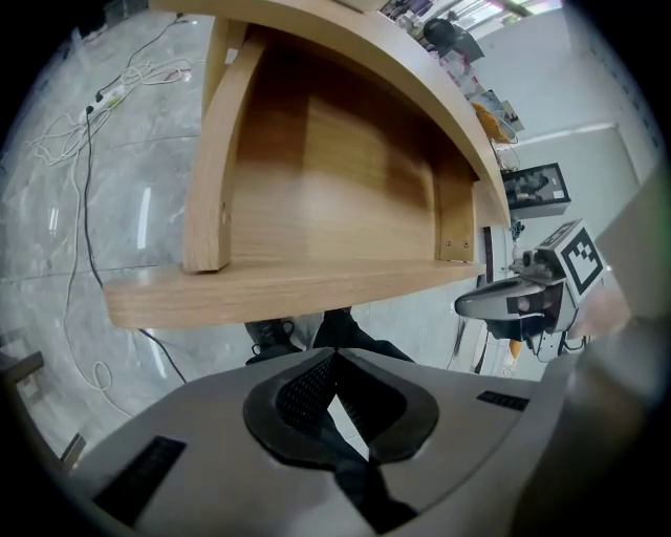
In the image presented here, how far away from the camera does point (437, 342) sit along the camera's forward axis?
99.8 cm

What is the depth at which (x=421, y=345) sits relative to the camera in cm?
90.0

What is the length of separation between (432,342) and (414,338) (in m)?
0.249

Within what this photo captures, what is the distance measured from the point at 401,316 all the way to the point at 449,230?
656mm

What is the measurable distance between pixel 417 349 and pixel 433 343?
0.204m

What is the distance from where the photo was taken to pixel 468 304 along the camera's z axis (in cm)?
14.8

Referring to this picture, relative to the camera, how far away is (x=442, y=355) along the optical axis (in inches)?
41.21

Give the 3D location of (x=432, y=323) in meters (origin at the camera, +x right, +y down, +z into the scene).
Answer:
(0.662, 0.403, 0.960)

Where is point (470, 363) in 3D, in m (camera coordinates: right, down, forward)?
(1.202, 0.884, 1.036)

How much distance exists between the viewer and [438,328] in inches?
39.60

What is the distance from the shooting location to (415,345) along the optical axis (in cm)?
86.7

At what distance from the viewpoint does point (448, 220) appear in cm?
26.5

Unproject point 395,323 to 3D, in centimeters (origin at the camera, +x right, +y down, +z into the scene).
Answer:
(31.6, 31.1, 78.7)

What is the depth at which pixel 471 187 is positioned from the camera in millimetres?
223

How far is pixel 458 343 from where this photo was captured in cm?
114.7

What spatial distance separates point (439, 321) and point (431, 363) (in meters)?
0.324

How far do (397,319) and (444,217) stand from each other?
0.659m
